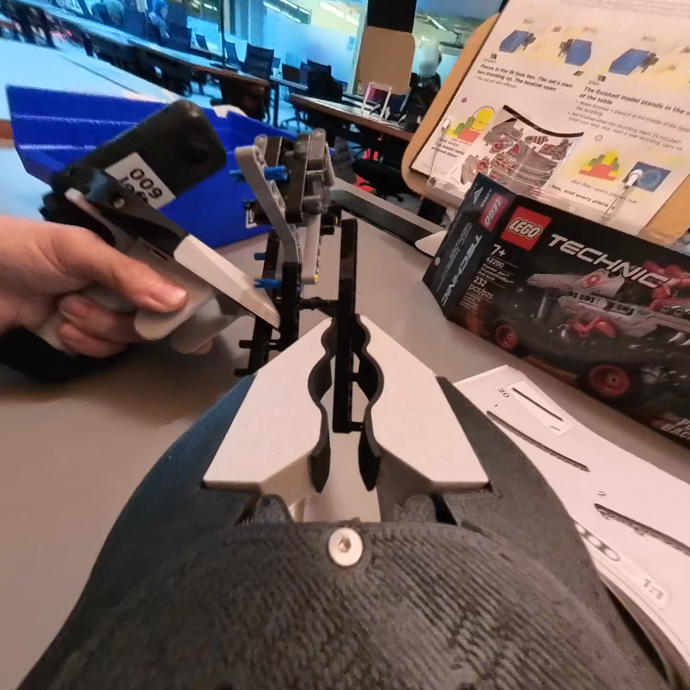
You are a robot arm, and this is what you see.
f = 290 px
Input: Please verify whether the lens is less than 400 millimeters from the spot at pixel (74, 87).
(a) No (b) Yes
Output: (a)
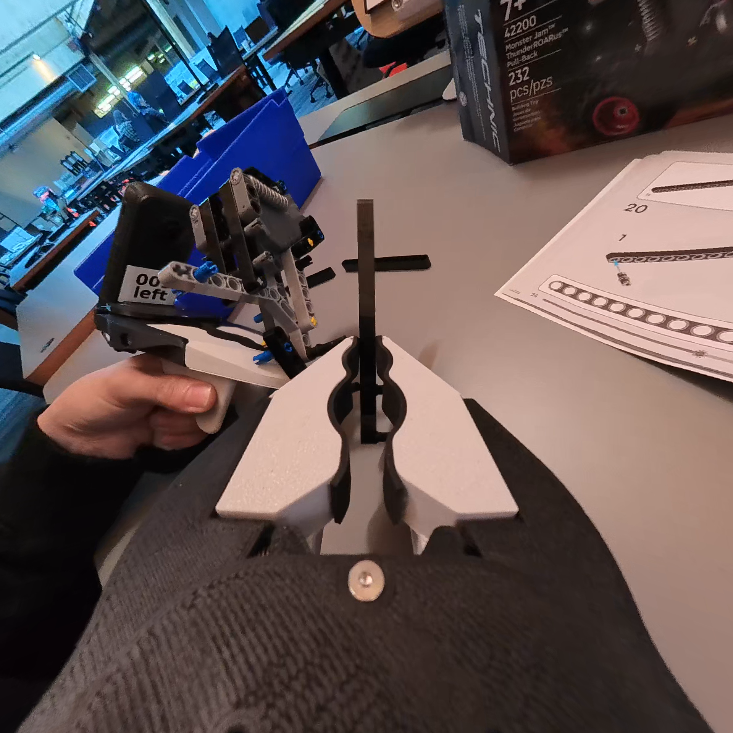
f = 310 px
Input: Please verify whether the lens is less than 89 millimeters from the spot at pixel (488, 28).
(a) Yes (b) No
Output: (b)
